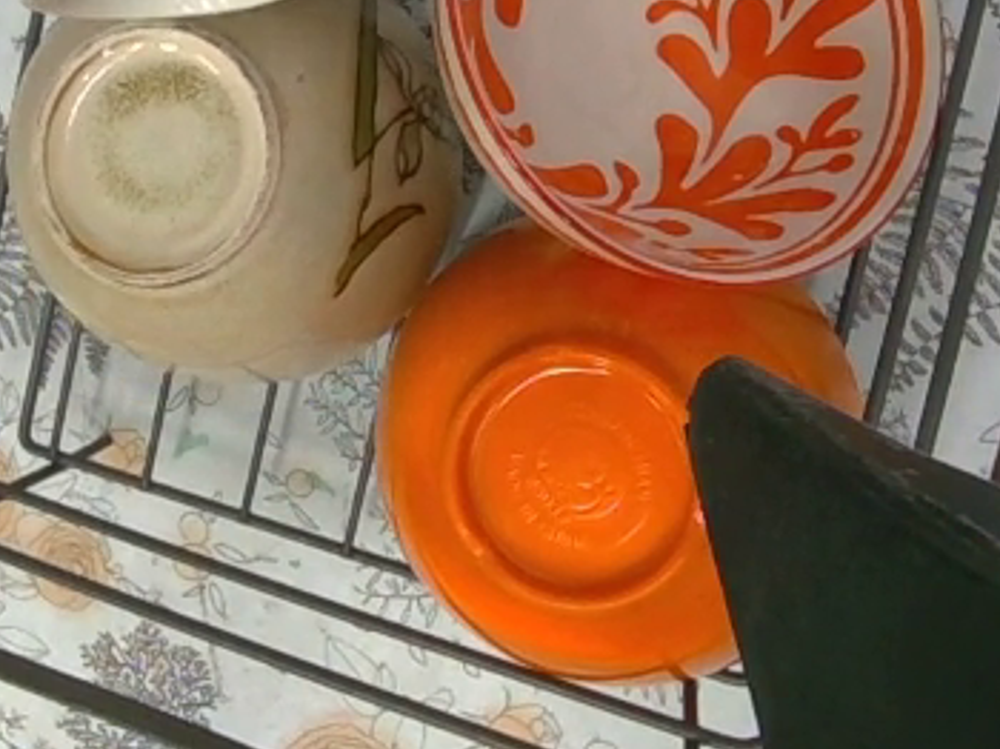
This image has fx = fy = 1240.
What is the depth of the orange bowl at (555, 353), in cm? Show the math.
Real span ~ 8.4 cm
Edges: (563, 672), (649, 276)
Span in the image = sqrt((649 - 563)**2 + (672 - 276)**2) = 405 px
Distance = focal length * real span / span in the image = 1240 * 8.4 / 405 = 25.7 cm
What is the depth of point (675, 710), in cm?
32.5
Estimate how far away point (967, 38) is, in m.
0.303
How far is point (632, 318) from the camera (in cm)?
25.5
